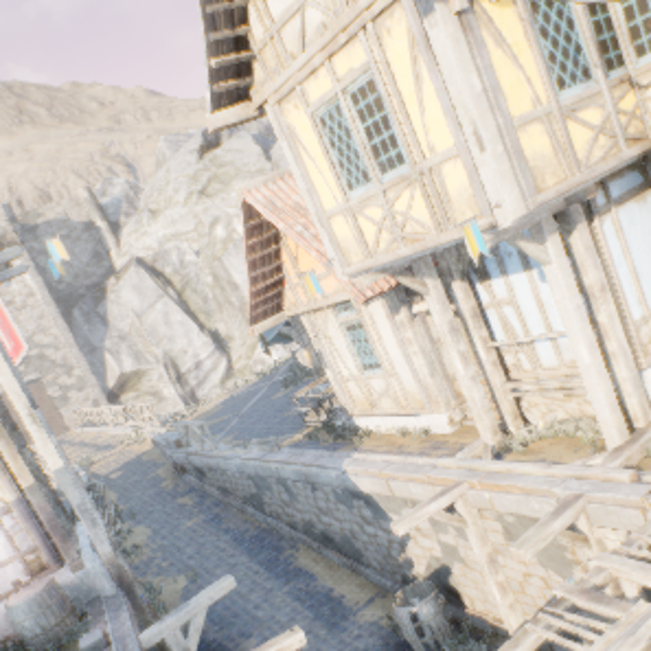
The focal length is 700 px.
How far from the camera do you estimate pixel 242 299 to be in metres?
47.7

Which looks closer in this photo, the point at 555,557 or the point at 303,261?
the point at 555,557

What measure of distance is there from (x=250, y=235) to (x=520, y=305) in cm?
651

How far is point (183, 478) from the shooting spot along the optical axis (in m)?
25.3

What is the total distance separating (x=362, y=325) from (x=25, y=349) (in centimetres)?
3645

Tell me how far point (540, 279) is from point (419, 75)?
13.5 ft

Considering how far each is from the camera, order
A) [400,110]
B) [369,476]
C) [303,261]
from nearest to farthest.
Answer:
[400,110]
[369,476]
[303,261]

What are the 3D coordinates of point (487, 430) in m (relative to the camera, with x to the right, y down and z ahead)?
(2.94, 1.94, 12.30)

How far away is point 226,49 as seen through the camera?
1115 cm

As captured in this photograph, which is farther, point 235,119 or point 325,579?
point 325,579

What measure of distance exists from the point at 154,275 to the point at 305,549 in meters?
36.0

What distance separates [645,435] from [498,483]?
2316mm

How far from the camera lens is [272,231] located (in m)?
16.3

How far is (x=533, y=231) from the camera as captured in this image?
32.1 feet

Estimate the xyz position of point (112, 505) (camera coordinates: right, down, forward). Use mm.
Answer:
(-5942, 5165, 19636)

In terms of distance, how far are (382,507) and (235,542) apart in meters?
7.24

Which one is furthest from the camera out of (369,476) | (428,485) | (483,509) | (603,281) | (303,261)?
(303,261)

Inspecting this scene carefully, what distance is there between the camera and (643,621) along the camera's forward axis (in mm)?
6292

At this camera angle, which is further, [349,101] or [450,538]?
[450,538]

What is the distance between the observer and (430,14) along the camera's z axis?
27.7 feet

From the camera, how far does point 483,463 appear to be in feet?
38.0

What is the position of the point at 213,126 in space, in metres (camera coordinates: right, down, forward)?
(-1.71, -3.04, 11.56)

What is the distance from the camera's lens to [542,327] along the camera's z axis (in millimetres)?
11773
